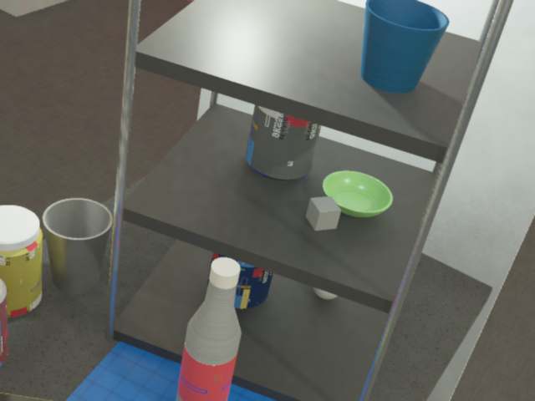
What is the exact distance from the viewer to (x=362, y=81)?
81.6 cm

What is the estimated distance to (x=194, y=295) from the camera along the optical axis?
1.09 metres

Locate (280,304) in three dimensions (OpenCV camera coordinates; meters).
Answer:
(0.018, 0.146, 1.101)

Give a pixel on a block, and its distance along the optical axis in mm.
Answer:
(323, 213), 910 mm

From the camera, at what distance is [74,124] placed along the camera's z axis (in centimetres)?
270.2

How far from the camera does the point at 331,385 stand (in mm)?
994

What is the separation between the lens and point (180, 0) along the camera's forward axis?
12.311ft

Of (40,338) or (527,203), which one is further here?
(527,203)

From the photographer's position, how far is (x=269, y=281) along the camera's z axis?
42.27 inches

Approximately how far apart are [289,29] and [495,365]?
1.47 meters

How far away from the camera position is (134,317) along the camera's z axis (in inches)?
40.67

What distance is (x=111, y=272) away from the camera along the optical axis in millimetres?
949

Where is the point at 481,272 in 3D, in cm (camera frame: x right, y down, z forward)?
(33.8, 11.5, 124.3)

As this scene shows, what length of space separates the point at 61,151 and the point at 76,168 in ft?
0.35

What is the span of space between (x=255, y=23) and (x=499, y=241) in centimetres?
55.0

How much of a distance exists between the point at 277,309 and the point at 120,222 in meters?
0.29

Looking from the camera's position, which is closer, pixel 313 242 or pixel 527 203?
pixel 313 242

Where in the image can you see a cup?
(398, 45)

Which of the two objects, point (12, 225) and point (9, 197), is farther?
point (9, 197)
